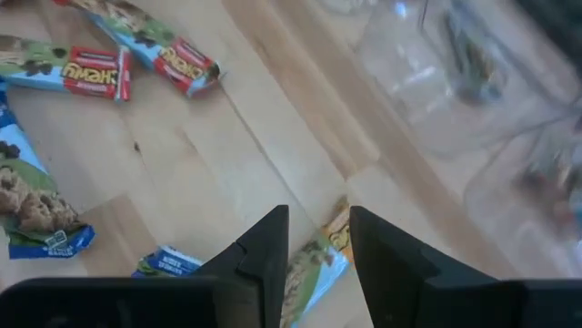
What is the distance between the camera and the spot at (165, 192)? 19.5 cm from the camera.
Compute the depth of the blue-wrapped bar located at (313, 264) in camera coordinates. The camera is 19.1 cm from the blue-wrapped bar located at (313, 264).
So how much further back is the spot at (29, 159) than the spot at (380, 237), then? Something like 8.8 cm.
